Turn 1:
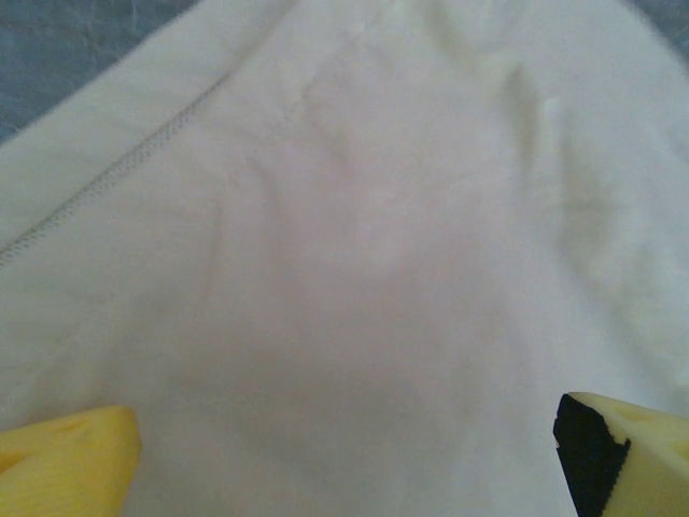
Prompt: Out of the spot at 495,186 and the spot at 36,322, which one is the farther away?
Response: The spot at 495,186.

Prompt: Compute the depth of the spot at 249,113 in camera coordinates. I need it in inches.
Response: 5.1 in.

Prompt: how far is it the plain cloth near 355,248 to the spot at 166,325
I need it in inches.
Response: 2.4 in.

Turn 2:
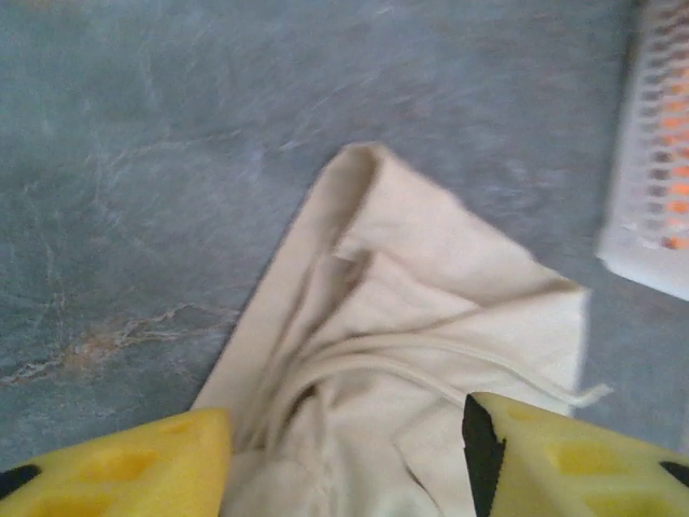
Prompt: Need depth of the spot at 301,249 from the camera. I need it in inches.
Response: 6.5 in.

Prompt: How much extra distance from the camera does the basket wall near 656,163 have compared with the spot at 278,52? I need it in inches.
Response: 4.2 in.

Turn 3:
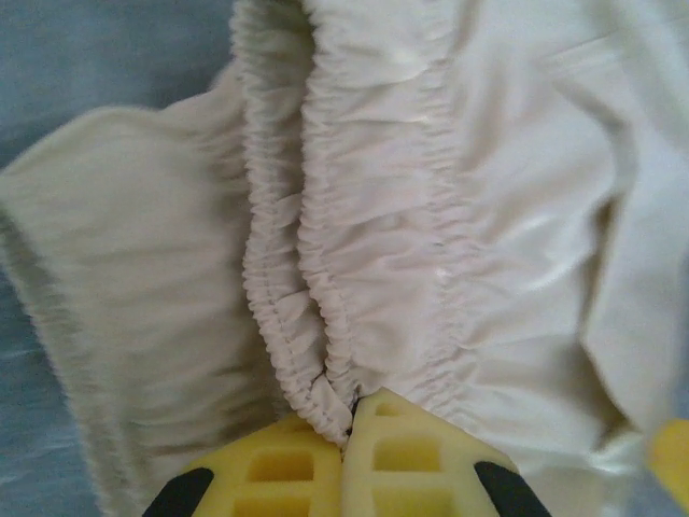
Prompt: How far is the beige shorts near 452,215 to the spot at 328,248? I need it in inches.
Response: 1.8 in.

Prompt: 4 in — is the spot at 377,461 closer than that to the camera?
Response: Yes.

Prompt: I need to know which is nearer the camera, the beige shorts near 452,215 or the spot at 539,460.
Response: The beige shorts near 452,215.

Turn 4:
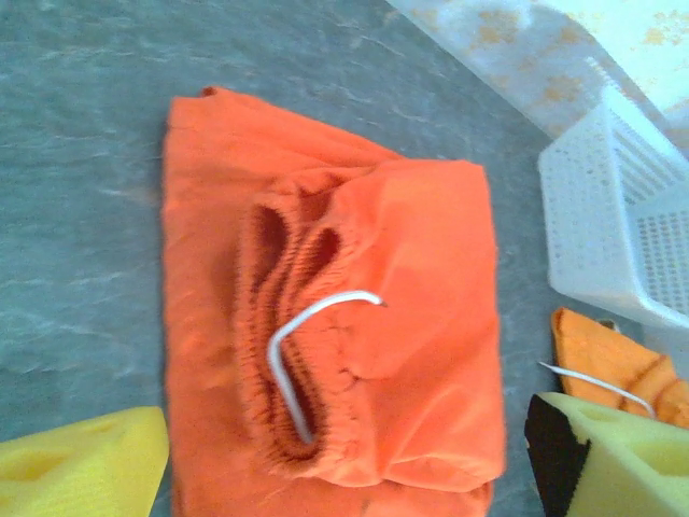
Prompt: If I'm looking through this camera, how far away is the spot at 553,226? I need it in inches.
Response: 20.2 in.

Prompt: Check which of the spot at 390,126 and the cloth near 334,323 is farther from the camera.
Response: The spot at 390,126.

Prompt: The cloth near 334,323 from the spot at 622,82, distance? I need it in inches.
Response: 21.8 in.

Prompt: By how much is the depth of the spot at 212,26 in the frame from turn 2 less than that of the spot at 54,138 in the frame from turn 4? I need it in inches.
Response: 3.7 in.

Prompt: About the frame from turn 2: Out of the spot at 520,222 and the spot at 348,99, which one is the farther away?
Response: The spot at 520,222.

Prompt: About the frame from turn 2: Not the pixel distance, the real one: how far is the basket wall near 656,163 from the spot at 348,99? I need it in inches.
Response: 8.3 in.

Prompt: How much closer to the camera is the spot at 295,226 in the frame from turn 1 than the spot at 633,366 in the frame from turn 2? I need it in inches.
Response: 8.6 in.

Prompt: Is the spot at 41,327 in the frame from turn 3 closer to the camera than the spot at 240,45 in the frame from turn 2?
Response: Yes.

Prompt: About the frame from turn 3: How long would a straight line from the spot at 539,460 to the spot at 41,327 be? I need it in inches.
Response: 6.4 in.

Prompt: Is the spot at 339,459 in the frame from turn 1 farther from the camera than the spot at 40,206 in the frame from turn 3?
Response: Yes.

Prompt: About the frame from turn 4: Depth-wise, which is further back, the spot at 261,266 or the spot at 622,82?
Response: The spot at 622,82.

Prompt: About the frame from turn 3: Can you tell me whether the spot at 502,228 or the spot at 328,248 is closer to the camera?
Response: The spot at 328,248.

